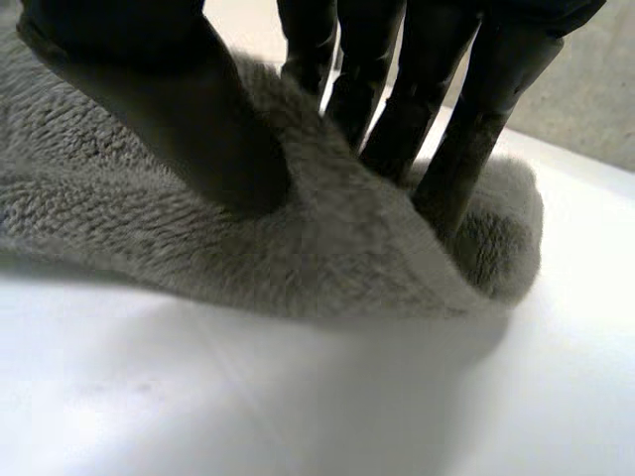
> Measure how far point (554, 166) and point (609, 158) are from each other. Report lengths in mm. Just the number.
93
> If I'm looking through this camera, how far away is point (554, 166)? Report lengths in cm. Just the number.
44.5
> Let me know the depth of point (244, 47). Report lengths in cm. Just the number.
65.8
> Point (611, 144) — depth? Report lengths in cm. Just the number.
47.1
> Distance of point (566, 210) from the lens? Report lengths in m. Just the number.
0.335
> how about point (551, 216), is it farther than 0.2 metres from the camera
yes
